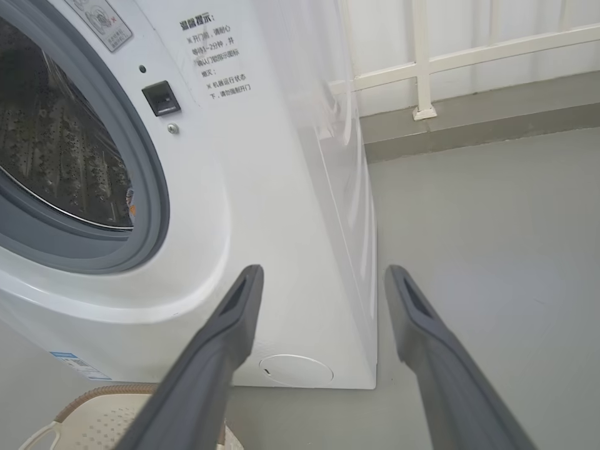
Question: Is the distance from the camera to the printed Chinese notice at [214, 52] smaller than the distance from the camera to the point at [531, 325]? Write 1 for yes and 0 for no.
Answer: 1

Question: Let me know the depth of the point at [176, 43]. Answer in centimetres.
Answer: 17.7 centimetres

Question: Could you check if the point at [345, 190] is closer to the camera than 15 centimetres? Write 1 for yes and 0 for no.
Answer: 0

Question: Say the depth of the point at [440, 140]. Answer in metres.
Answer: 0.860 metres

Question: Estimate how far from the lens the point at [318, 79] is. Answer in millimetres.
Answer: 262 millimetres

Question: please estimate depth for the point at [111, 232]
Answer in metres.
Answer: 0.407 metres

